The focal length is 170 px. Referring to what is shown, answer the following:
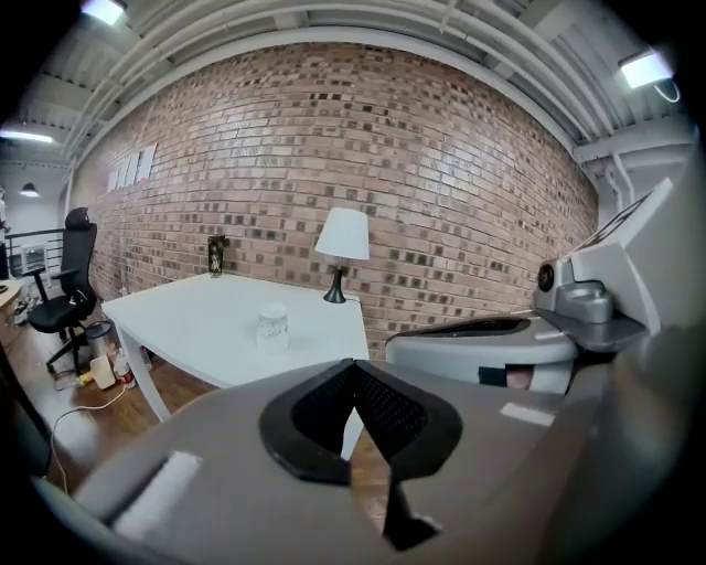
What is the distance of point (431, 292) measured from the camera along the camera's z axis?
32.43 inches

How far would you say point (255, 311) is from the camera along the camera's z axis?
0.467 m

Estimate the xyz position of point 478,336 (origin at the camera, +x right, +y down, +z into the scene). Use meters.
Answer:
(0.061, 0.027, 0.068)

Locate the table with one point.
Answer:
(186, 321)

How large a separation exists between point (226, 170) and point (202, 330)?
86.6cm

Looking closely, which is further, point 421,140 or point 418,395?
point 421,140

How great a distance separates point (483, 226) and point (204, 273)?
5.268 feet

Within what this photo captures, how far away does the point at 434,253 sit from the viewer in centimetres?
78.3

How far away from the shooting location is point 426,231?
2.497 feet

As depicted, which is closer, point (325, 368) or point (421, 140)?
point (325, 368)

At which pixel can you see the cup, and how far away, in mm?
[271,326], 303 mm

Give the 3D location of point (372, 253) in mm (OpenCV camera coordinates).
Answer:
(93, -130, 778)

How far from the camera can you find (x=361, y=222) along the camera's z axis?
58.2 cm

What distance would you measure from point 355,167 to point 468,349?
852mm

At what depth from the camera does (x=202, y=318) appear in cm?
35.2

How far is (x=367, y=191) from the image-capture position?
72.1 centimetres

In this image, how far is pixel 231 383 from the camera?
0.693ft

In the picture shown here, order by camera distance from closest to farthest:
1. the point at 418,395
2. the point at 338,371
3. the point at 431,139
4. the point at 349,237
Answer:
the point at 418,395, the point at 338,371, the point at 349,237, the point at 431,139

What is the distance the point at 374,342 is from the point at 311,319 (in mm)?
494
